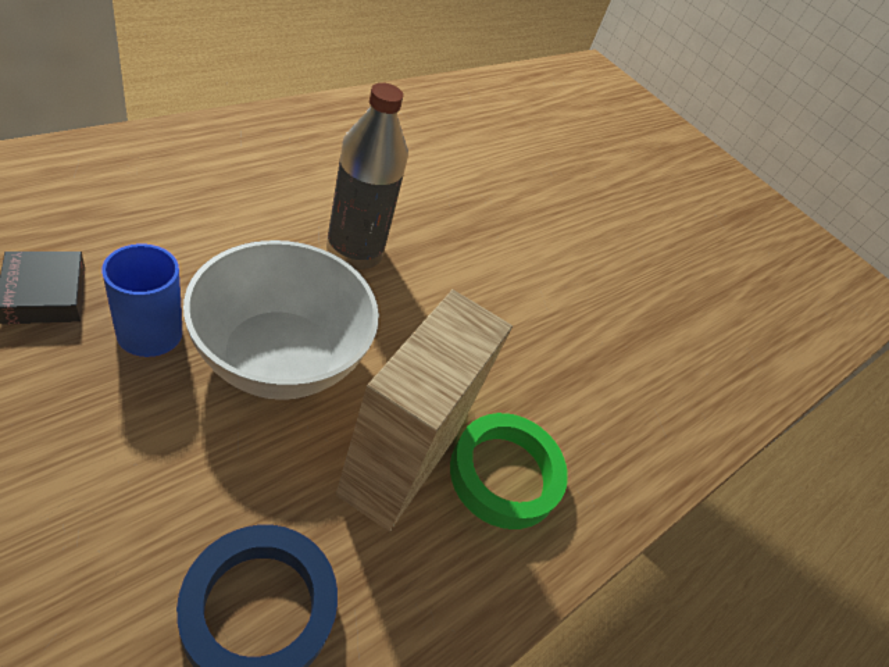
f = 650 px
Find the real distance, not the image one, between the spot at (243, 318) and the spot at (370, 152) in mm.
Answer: 202mm
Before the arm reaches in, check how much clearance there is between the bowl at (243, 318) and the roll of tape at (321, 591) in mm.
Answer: 105mm
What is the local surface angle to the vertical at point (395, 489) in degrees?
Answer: 0°
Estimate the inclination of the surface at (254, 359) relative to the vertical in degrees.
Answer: 90°
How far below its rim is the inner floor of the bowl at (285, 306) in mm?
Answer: 65mm
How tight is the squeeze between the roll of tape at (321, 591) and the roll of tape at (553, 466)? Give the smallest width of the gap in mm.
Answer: 133mm
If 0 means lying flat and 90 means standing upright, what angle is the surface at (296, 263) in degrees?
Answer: 73°
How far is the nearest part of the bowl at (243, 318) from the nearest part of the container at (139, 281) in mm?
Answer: 7mm
